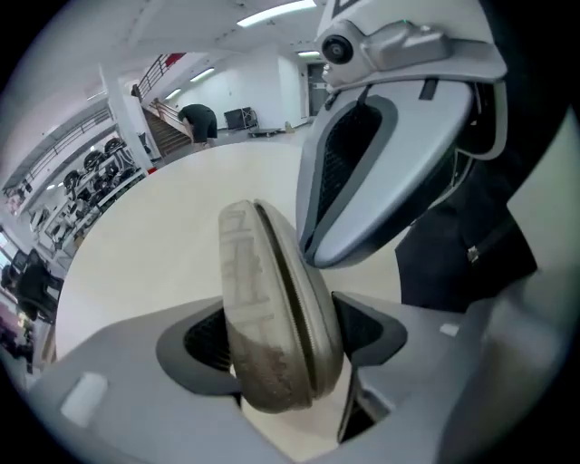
1. Work out how far the point at (261, 129) is from the camera's viewpoint.
400cm
2. Compute the depth of the point at (269, 114) in camera coordinates.
366cm
3. How far is the point at (235, 118) from where the picture was taken?
357cm
4. Can you tell how far the point at (276, 137) is from the camera?
364cm
5. does the camera sit more than 200cm from the point at (240, 120)
(Y/N)
Y
6. what depth is the point at (282, 123) at
379cm
7. Looking at this photo, what's the depth of the point at (266, 108)?
351cm
